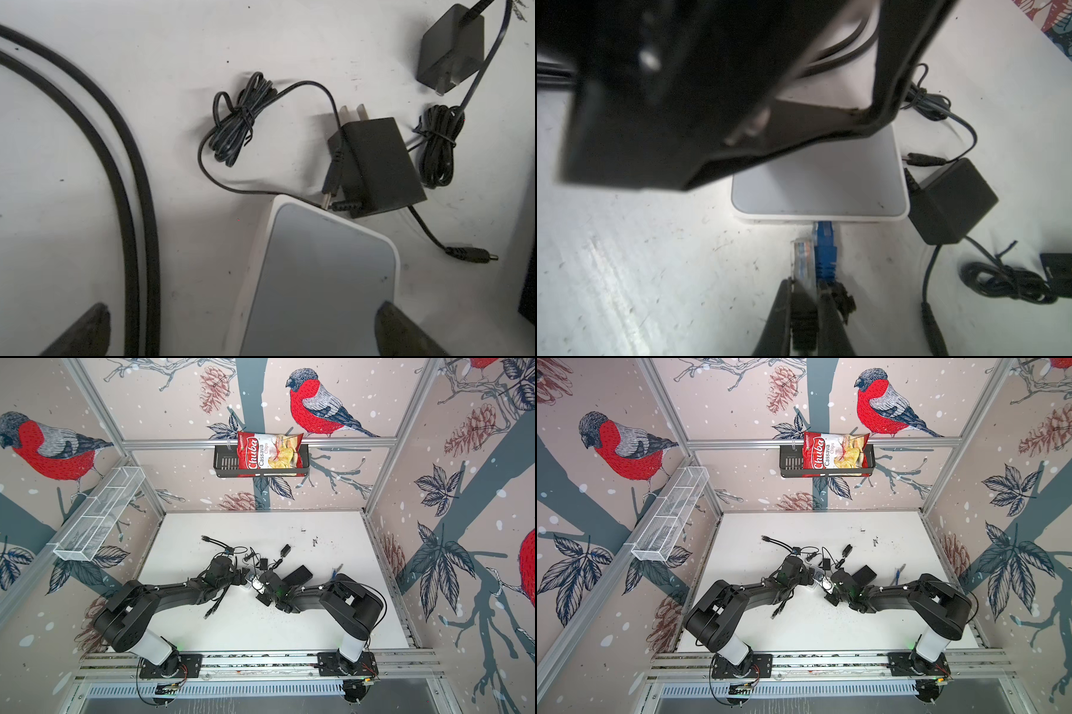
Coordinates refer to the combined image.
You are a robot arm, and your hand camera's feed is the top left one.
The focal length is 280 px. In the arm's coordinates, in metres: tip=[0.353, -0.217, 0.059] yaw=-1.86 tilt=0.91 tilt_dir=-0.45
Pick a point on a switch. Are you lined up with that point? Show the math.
Switch: pixel (320, 301)
Spot straight below the gripper: (218, 309)
Gap right in the image ≈ 0.043 m
Gap up in the image ≈ 0.003 m
Image right, in the arm's axes = (cos(yaw), sin(yaw)) = (cos(-1.86), sin(-1.86)) = (-0.285, -0.958)
Image up, in the arm's axes = (-sin(yaw), cos(yaw)) = (0.958, -0.285)
Move = gap right · image right + gap up · image up = 0.043 · (-0.285, -0.958) + 0.003 · (0.958, -0.285) = (-0.009, -0.042) m
New position = tip + move = (0.353, -0.217) + (-0.009, -0.042) = (0.344, -0.259) m
Length of the move = √((-0.009)² + (-0.042)²) = 0.043 m
Lined up (within 0.02 m)? 0.043 ≥ 0.02, so no
